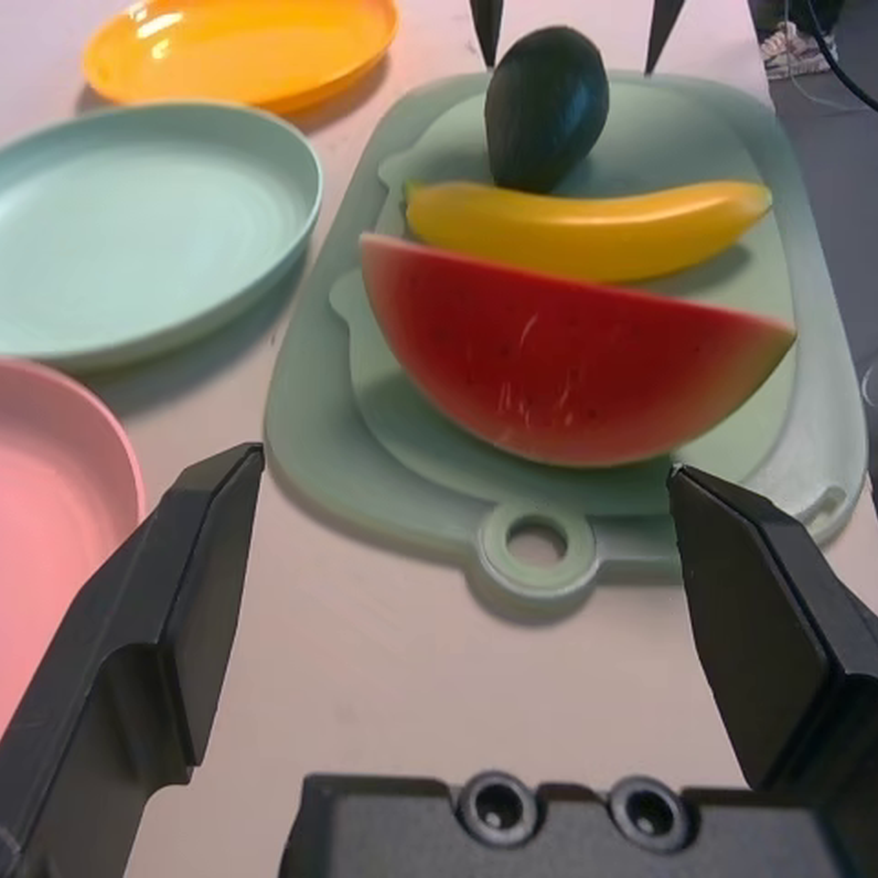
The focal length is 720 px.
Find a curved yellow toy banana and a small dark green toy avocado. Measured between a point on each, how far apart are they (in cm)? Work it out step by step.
Curved yellow toy banana: at (659, 233), depth: about 28.1 cm
Small dark green toy avocado: at (546, 110), depth: about 31.3 cm
Difference across the image: about 7.4 cm
Depth difference = 31.3 - 28.1 = 3.2 cm
Straight-line distance = sqrt(difference across the image^2 + depth difference^2) = sqrt(7.4^2 + 3.2^2) = 8.1 cm
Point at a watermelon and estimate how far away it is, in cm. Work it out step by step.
Location: (566, 374)
Edges: (383, 332), (737, 406)
Apparent size = sqrt((737 - 383)^2 + (406 - 332)^2) = 362 px
Physical size: about 10.7 cm
Distance = focal length * physical size / apparent size = 720 * 10.7 / 362 = 21.3 cm
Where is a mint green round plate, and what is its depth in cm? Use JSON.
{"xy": [107, 238], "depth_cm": 34.2}
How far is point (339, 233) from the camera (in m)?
0.331
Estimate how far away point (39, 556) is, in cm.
23.0
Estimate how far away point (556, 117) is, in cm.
31.3
